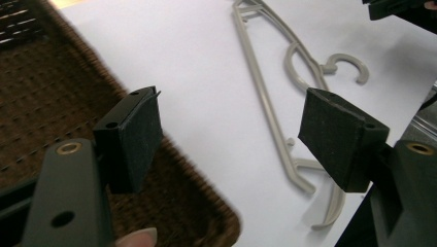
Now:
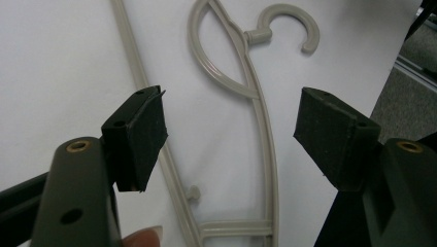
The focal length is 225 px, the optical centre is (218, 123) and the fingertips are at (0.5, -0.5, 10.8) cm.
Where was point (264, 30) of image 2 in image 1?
[332, 65]
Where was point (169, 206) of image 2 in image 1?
[273, 148]
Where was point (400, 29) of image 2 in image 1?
[426, 81]
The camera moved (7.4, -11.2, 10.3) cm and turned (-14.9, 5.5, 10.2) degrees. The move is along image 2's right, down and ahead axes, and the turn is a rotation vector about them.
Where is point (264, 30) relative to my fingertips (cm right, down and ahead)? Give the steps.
In image 1: (332, 65)
Lens distortion: small
Without the rotation = (332, 65) rotated by (14.9, -5.5, -10.2) degrees = (300, -19)
Parallax in y = -19 - 30 = -49 px
Pixels from centre = -19 - 123 = -142 px
Depth = (focal length * move down - pixels from centre * move ahead) / parallax = (225 * (-11.2) - (-142) * 10.3) / (-49) = (-2520 - (-1462.6)) / (-49) = -1057.4 / (-49) = 21.6 cm
Right of the camera: about 4.4 cm
Down from the camera: about -9.1 cm
Offset = (right, down, depth) - fingertips = (4.4, -9.1, 21.6) - (0.5, -0.5, 10.8) = (3.9, -8.6, 10.8) cm
Would the fingertips close on that exact spot? no
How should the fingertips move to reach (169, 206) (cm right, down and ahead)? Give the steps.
In image 1: (273, 148)
Lens distortion: small
Without the rotation = (273, 148) rotated by (14.9, -5.5, -10.2) degrees = (249, 81)
Parallax in y = 81 - 206 = -125 px
Pixels from centre = 81 - 123 = -42 px
Depth = (focal length * move down - pixels from centre * move ahead) / parallax = (225 * (-11.2) - (-42) * 10.3) / (-125) = (-2520 - (-432.6)) / (-125) = -2087.4 / (-125) = 16.7 cm
Right of the camera = (x - centre x) * depth / focal length = (169 - 218) * 16.7 / 225 = -3.6 cm
Down from the camera = (y - centre y) * depth / focal length = (206 - 123) * 16.7 / 225 = 6.2 cm
Offset = (right, down, depth) - fingertips = (-3.6, 6.2, 16.7) - (0.5, -0.5, 10.8) = (-4.1, 6.7, 5.9) cm
Would the fingertips close on that exact spot? no
